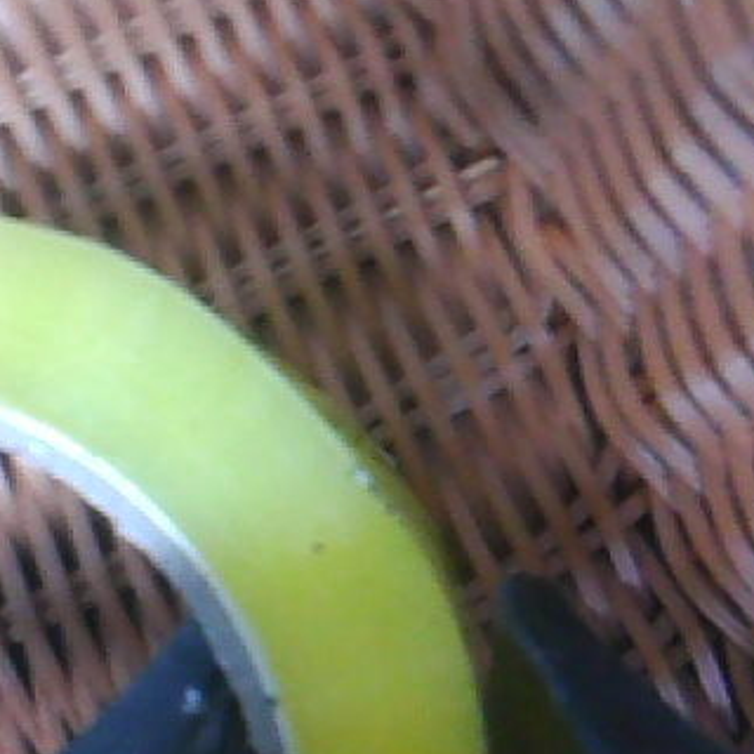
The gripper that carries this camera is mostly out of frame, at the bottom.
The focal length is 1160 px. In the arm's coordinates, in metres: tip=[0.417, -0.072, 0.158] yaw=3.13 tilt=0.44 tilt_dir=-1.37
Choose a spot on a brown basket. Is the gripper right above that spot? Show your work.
Brown basket: pixel (682, 203)
Going straight down, the gripper lands at: (372, 721)
Offset right in the picture ≈ 0.030 m
Offset up in the picture ≈ 0.054 m
Picture right, in the arm's axes = (cos(yaw), sin(yaw)) = (cos(3.13), sin(3.13)) = (-1.000, 0.012)
Picture up, in the arm's axes = (-sin(yaw), cos(yaw)) = (-0.012, -1.000)
Move = offset right × picture right + offset up × picture up = 0.030 × (-1.000, 0.012) + 0.054 × (-0.012, -1.000) = (-0.031, -0.054) m
New position = tip + move = (0.417, -0.072) + (-0.031, -0.054) = (0.386, -0.126) m
Length of the move = √((-0.031)² + (-0.054)²) = 0.062 m
Lined up (within 0.02 m)? 0.062 ≥ 0.02, so no
